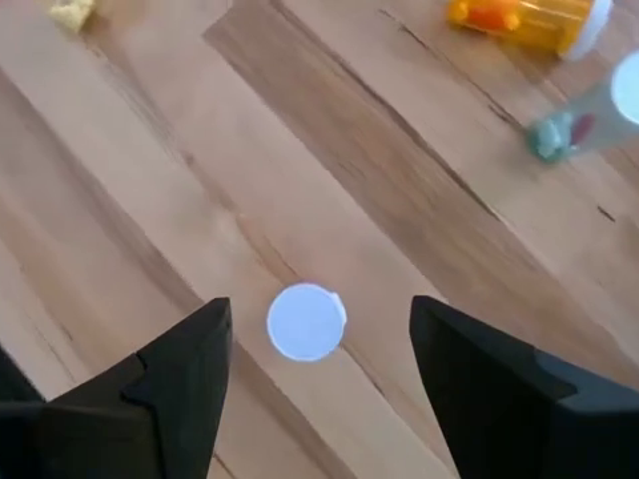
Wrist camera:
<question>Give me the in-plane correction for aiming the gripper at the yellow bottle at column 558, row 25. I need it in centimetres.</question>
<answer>right 11.1 centimetres / up 7.8 centimetres</answer>
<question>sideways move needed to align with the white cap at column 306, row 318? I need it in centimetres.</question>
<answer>left 0.4 centimetres</answer>
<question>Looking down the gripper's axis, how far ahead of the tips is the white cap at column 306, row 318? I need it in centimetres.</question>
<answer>3.1 centimetres</answer>
